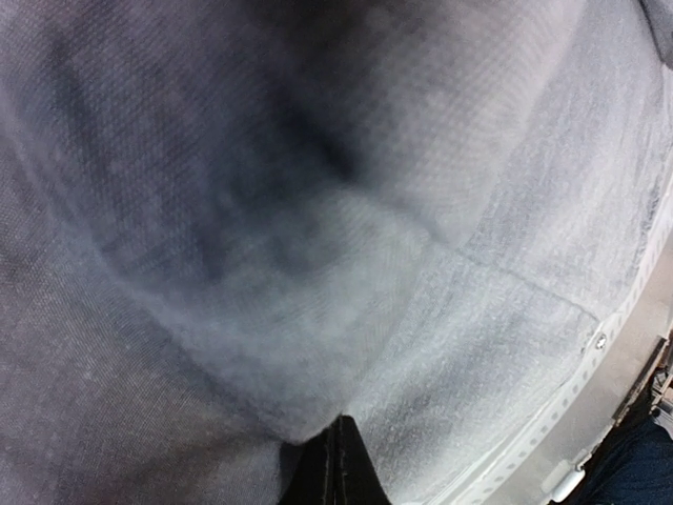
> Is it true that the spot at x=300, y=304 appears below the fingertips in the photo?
No.
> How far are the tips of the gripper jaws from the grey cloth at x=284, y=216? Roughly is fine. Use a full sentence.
The gap between the jaw tips and the grey cloth at x=284, y=216 is about 6 centimetres.
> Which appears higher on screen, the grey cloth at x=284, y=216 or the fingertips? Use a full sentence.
In the picture, the grey cloth at x=284, y=216 appears higher than the fingertips.
